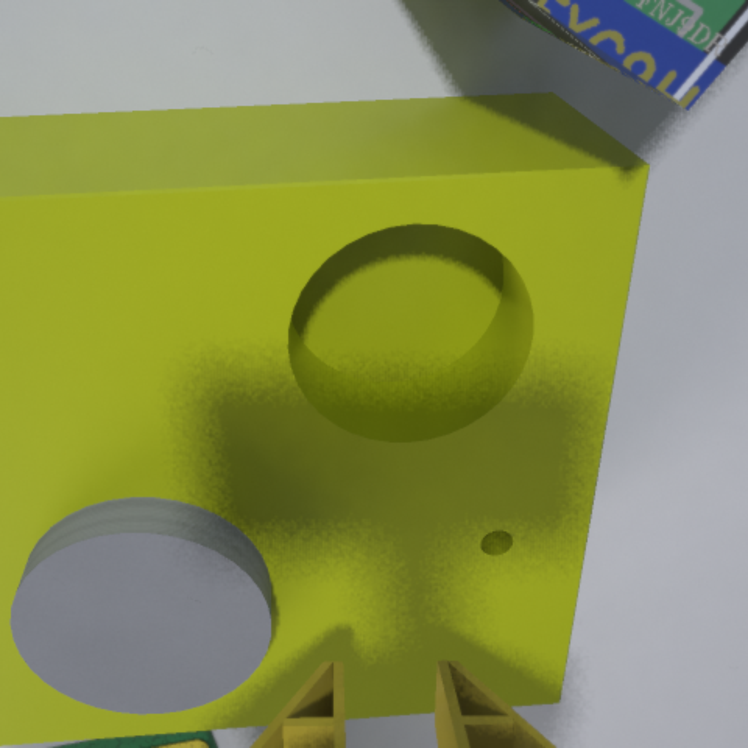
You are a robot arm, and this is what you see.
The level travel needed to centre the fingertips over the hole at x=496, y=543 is 2.6 cm.
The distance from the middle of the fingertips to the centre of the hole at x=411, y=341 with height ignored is 5.2 cm.
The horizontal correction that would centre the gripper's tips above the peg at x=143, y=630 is 4.5 cm.
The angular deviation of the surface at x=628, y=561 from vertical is 90°.
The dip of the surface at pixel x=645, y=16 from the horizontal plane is 55°.
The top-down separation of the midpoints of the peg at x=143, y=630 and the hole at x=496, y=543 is 7.1 cm.
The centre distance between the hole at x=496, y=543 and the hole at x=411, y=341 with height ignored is 5.1 cm.
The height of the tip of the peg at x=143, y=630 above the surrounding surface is 1.0 cm.
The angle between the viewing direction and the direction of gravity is 31°.
